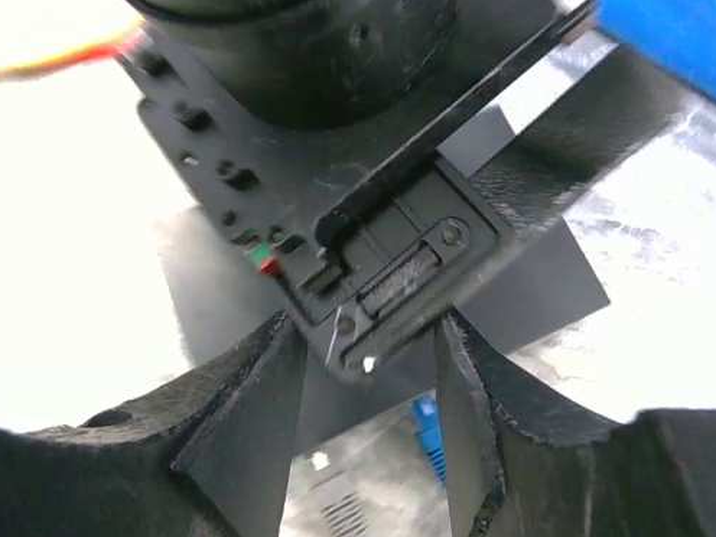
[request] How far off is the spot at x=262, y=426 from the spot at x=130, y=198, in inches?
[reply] Close to 6.6 inches.
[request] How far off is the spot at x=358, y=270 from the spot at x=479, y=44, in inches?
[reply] Close to 2.1 inches.
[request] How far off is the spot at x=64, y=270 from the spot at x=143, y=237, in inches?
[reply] Close to 1.2 inches.
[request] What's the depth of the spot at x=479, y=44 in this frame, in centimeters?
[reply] I'd say 11.2 centimeters.
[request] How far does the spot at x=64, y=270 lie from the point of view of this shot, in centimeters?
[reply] About 22.6 centimeters.
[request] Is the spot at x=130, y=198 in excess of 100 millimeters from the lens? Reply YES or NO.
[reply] YES
